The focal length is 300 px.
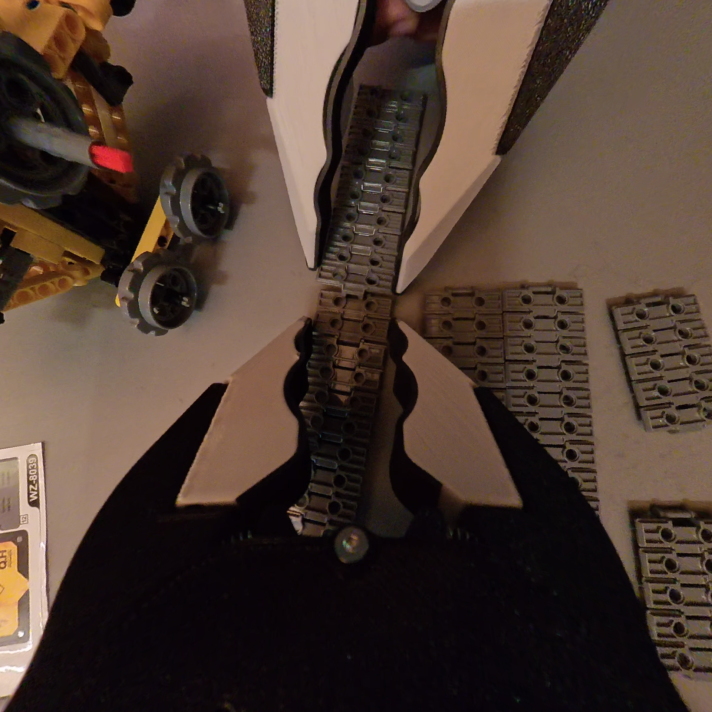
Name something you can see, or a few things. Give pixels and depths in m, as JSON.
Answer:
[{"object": "wide mat", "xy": [539, 358], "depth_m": 0.142}]

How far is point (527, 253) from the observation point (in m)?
0.156

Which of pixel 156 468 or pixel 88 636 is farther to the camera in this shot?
pixel 156 468

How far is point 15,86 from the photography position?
7.6 cm

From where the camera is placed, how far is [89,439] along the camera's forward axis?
15.4cm

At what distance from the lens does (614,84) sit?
165 mm

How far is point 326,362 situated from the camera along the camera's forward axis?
14.8cm

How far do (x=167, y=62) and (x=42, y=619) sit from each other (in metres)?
0.310

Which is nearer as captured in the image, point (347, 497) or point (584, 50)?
point (347, 497)

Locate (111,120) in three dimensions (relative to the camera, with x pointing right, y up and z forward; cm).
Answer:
(-11.3, 10.9, 13.8)

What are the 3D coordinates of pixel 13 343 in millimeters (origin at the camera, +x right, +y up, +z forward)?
(-187, 7, 163)

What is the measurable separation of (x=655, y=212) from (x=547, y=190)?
0.055m

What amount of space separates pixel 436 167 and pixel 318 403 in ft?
0.351

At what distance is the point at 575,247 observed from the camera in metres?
0.155

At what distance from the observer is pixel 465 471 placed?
69mm

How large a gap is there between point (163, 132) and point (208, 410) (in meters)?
0.187

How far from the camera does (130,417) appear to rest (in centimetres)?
15.5

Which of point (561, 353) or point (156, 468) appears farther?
point (561, 353)
